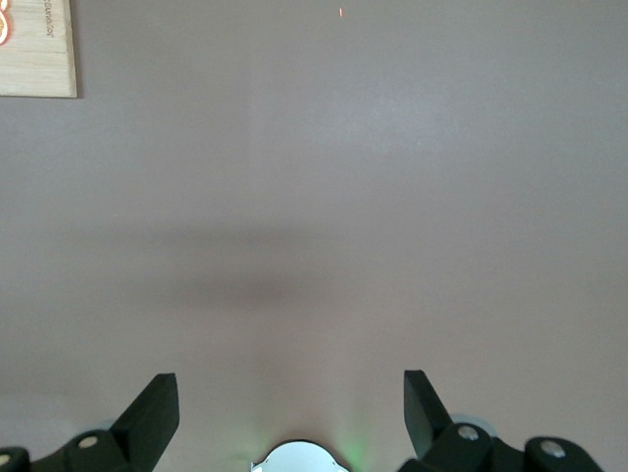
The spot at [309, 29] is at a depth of 586 mm.
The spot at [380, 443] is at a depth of 715 mm.
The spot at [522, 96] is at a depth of 595 mm.
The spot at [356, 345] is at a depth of 679 mm.
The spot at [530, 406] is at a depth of 692 mm.
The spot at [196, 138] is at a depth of 620 mm.
